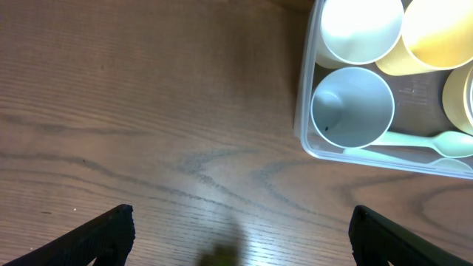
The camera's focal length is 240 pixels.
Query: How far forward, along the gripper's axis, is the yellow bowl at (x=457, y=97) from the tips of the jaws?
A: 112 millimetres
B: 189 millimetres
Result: B
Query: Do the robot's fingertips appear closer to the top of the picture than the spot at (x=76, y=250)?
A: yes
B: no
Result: A
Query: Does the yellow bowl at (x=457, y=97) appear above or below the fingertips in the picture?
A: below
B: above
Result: B
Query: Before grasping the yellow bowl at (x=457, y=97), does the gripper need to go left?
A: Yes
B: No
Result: B
